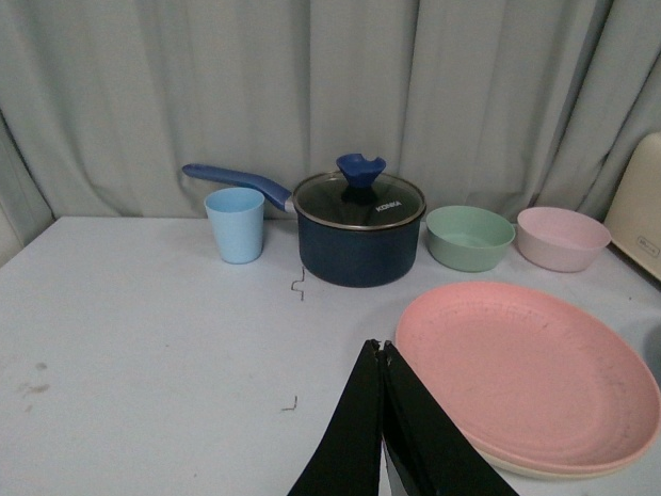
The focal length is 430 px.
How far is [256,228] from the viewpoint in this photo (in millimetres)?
548

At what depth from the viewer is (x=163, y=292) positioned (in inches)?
20.32

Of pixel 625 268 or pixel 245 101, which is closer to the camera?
pixel 245 101

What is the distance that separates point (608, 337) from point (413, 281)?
0.715 feet

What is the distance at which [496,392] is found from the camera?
383 mm

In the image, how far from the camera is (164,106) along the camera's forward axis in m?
0.55

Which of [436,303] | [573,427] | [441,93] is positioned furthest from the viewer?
[441,93]

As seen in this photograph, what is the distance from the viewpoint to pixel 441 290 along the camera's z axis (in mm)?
470

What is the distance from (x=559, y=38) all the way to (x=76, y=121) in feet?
2.04

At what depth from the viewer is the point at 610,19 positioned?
0.50 metres

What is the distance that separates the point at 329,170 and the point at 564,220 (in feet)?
1.17

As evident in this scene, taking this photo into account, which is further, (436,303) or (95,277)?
(95,277)

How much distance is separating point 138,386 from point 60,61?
1.350ft

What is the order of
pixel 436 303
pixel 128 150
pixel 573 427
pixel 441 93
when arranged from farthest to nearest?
pixel 128 150 > pixel 441 93 > pixel 436 303 > pixel 573 427

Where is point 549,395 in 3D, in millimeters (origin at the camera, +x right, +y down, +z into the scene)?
(199, 134, 382)

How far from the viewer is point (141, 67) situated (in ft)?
1.69

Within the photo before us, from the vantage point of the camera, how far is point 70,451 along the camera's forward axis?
338 mm

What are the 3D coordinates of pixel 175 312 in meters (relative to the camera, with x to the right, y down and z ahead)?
(-0.178, 0.073, 0.486)

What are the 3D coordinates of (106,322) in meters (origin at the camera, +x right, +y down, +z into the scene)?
(-0.250, 0.083, 0.470)

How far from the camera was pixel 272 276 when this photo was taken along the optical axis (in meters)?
0.55

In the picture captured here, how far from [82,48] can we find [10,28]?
0.234 ft

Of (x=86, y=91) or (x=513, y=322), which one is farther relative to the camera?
(x=86, y=91)

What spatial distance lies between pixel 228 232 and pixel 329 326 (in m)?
0.18
